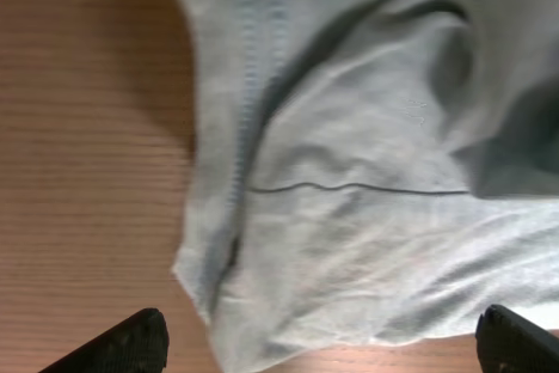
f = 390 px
- For this image, determine the depth of the cloth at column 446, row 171. Round it.
- 12 cm
- Is the cloth located on the left relative to the gripper in this image?
- no
